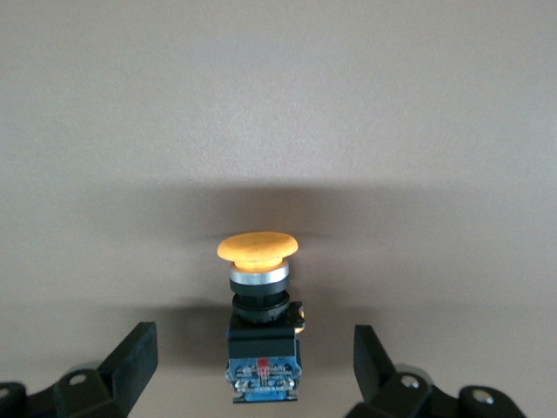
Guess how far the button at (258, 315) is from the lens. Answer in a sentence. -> I'd estimate 156 mm.
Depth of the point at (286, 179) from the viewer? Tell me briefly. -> 176 mm from the camera.
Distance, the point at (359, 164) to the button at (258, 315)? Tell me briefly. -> Best guess: 91 mm.
